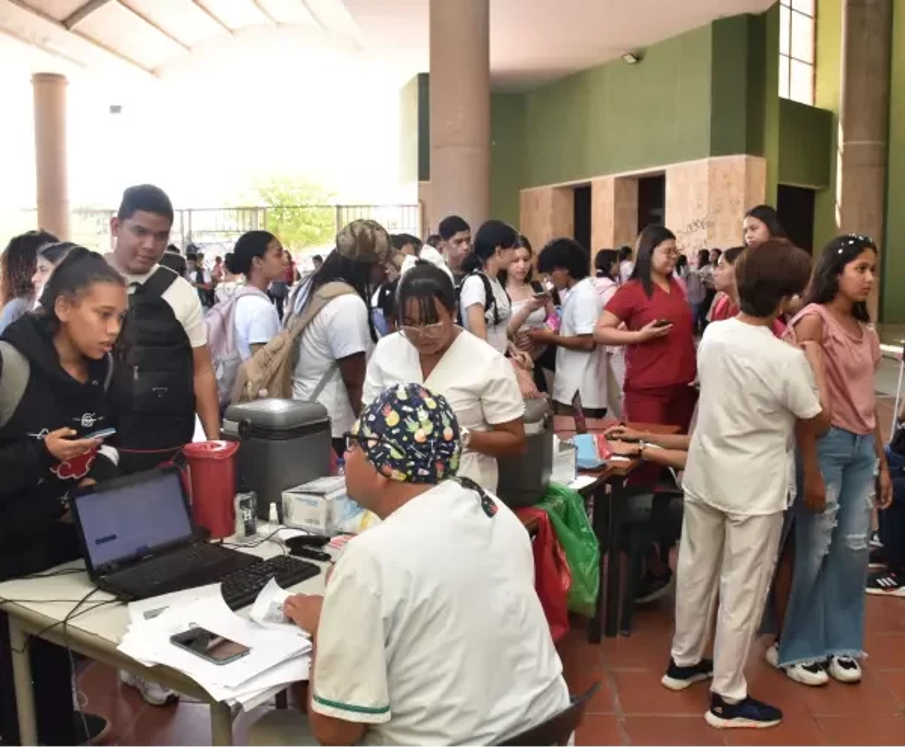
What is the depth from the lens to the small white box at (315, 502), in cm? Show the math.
Edge pixels: (281, 506), (349, 506)
Physical size parallel to the image plane ~ 19.3 cm
Size in the image = 349 - 281 = 68 px
Focal length ~ 910 px
Depth = focal length * physical size / size in the image = 910 * 19.3 / 68 = 258.3 cm
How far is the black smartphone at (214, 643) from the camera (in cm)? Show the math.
Edge pixels: (170, 638), (250, 650)
Physical size parallel to the image plane ~ 16.4 cm
Size in the image = sqrt((250 - 170)**2 + (650 - 638)**2) = 81 px
Depth = focal length * physical size / size in the image = 910 * 16.4 / 81 = 184.2 cm
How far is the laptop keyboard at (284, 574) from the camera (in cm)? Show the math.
Edge pixels: (225, 603), (316, 564)
Physical size parallel to the image plane ~ 23.9 cm
Size in the image = sqrt((316 - 225)**2 + (603 - 564)**2) = 99 px
Depth = focal length * physical size / size in the image = 910 * 23.9 / 99 = 219.7 cm
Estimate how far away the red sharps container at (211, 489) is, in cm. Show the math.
Edge pixels: (217, 439), (211, 539)
Physical size parallel to the image plane ~ 27.9 cm
Size in the image = sqrt((217 - 211)**2 + (539 - 439)**2) = 100 px
Depth = focal length * physical size / size in the image = 910 * 27.9 / 100 = 253.9 cm
